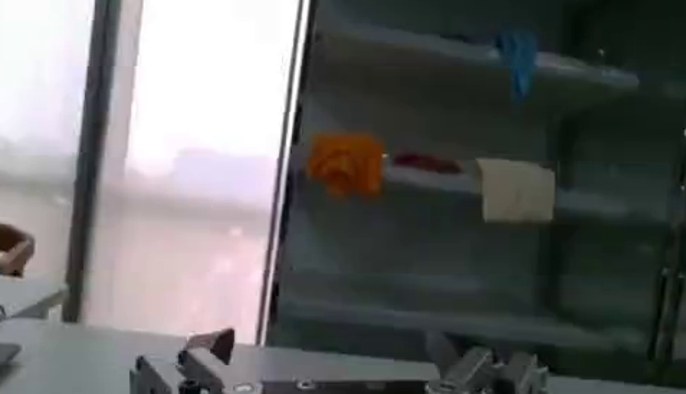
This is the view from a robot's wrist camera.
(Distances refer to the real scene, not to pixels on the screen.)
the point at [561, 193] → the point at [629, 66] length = 18.0 in.
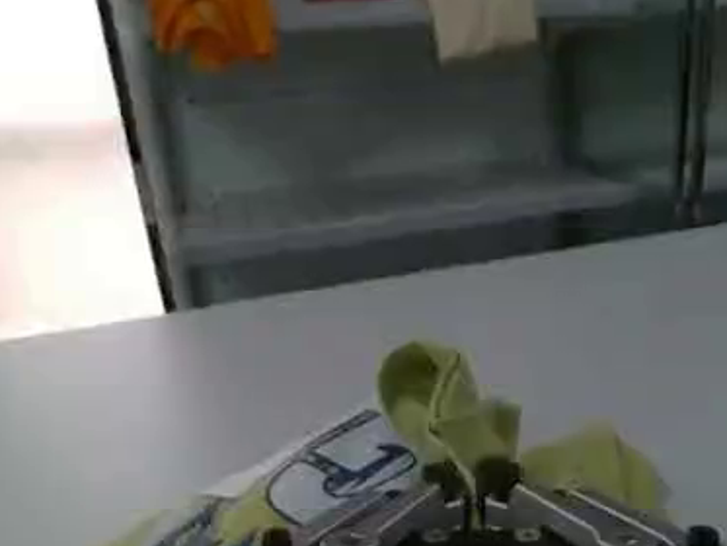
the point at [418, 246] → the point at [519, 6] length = 24.2 in.
